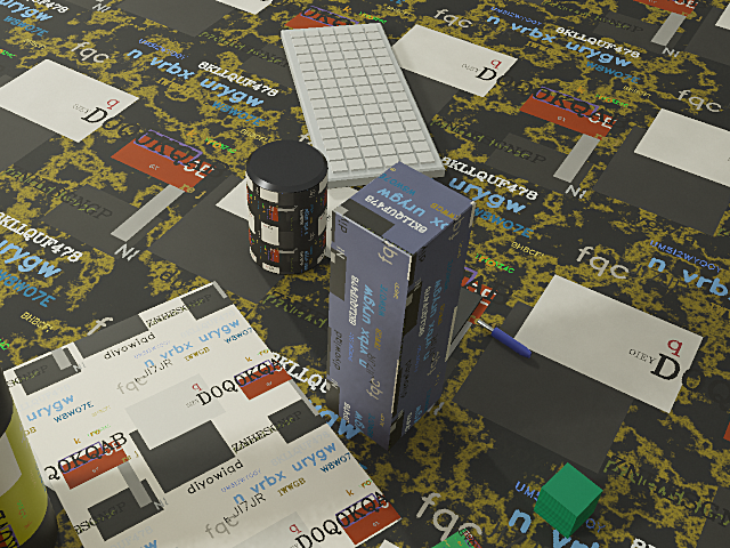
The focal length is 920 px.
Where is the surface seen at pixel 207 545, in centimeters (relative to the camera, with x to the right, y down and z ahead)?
(-11.7, 20.0, 67.4)

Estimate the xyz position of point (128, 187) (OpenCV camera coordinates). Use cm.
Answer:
(-24.7, -9.0, 95.1)

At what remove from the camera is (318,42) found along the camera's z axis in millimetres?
1134

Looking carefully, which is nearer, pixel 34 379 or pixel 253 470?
pixel 253 470

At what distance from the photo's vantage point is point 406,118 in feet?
3.388

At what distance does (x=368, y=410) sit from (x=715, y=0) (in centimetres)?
89.5

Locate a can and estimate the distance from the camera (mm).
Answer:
(286, 206), 807 mm

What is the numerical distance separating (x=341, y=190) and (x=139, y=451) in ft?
1.199

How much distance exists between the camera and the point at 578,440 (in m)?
0.758

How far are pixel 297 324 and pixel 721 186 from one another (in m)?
0.500

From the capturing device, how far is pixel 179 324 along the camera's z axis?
0.823 m

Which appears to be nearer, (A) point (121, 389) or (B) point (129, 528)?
(B) point (129, 528)

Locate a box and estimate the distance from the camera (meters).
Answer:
(394, 299), 0.622 meters

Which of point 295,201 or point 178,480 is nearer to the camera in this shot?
point 178,480

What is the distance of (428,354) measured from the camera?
702mm

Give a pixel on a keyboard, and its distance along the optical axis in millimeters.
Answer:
(357, 103), 1048 millimeters

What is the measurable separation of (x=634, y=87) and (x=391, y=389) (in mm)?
627

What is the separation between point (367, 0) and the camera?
1247 mm

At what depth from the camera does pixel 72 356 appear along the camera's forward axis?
2.595ft

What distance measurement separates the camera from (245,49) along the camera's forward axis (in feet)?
3.762
